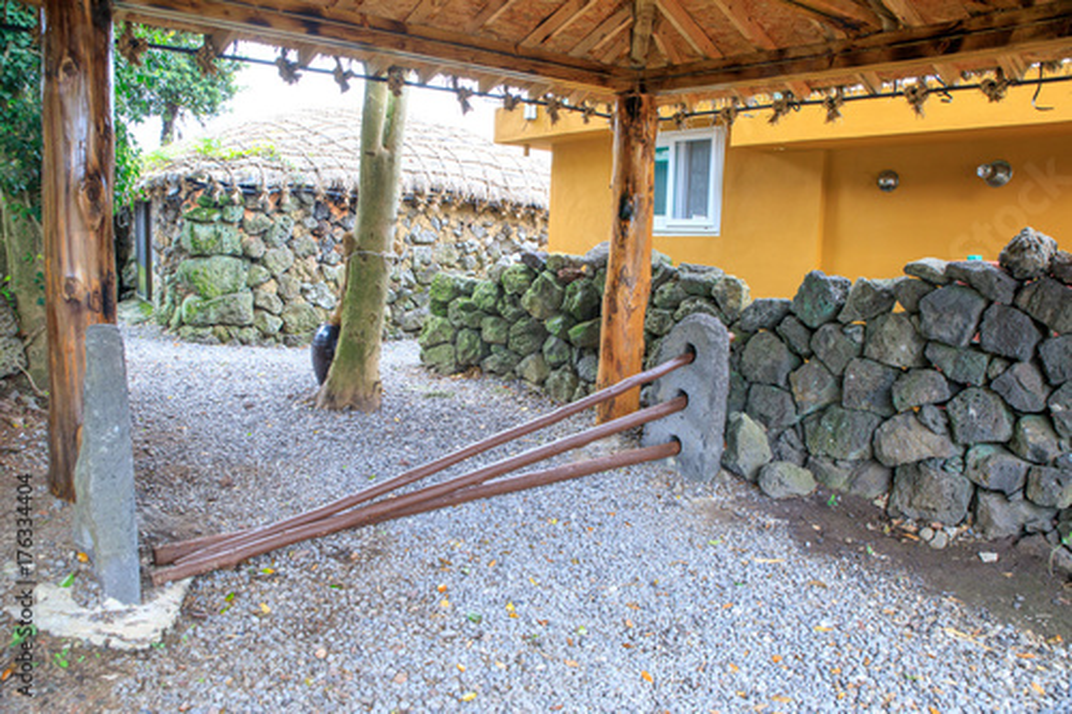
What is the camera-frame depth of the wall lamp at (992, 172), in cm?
678.9
